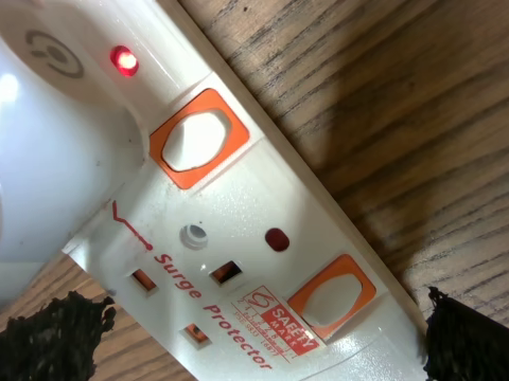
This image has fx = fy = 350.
Since the socket won't move, the red lamp must go to the right in the image to meet it.
In image terms, the vertical direction the socket must move to reach the orange-framed switch is up.
Along the image's vertical axis, the red lamp is displaced from the orange-framed switch in this direction: up.
